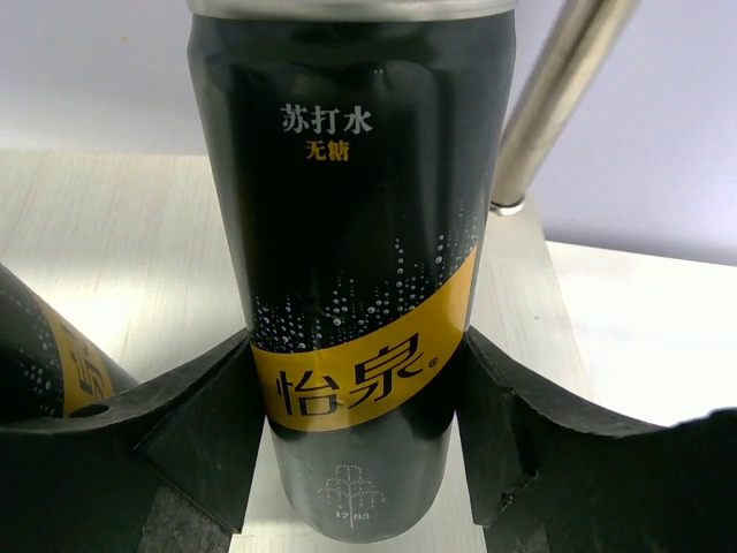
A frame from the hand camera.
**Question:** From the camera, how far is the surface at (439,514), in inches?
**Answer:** 6.4in from the camera.

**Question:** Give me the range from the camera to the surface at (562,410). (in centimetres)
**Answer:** About 7.4cm from the camera.

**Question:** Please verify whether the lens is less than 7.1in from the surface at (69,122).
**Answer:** no

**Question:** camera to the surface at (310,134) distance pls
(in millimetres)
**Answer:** It's about 69mm away.

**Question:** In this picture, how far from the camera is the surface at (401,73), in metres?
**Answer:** About 0.066m from the camera.

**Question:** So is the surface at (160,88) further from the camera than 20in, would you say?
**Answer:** no

